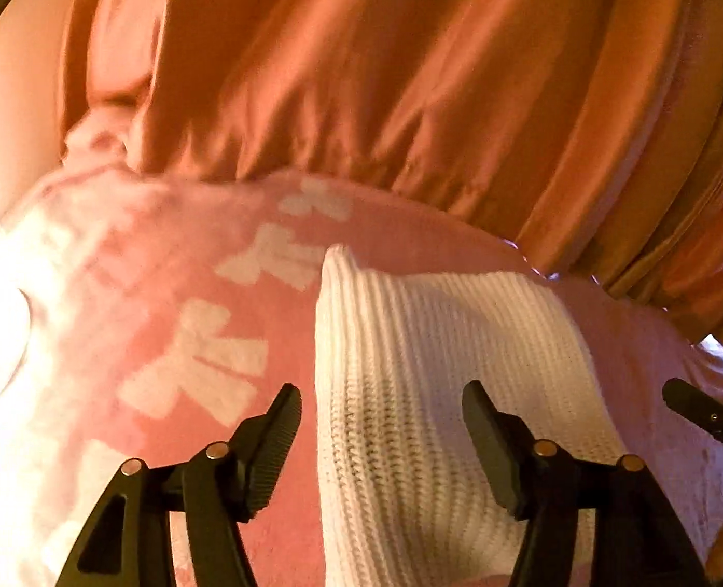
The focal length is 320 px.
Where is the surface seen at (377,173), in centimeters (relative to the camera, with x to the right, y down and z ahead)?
(2.1, -17.2, 43.3)

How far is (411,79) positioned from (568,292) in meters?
0.393

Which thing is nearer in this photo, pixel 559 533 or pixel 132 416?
pixel 559 533

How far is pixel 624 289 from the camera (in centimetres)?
47.0

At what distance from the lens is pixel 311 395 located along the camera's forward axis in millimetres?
218

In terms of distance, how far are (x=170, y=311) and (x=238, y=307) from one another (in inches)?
2.38

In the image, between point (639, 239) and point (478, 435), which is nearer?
point (478, 435)

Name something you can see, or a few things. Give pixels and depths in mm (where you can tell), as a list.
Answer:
- white knit garment [432, 380]
- pink blanket [212, 476]: 63 mm
- orange curtain [432, 95]: 340 mm

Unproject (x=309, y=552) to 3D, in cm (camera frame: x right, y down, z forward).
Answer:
(-3.2, 14.9, 13.7)

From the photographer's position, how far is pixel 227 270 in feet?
0.922

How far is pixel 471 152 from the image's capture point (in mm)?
390

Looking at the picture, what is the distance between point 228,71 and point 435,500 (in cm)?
44.6

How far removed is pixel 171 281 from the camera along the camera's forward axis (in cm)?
25.1

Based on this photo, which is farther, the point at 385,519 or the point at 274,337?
the point at 274,337

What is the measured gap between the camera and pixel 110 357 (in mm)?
182

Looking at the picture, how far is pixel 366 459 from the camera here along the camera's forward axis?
0.406 ft

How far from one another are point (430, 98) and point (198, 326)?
0.366 m

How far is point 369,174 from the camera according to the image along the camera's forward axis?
1.427 feet
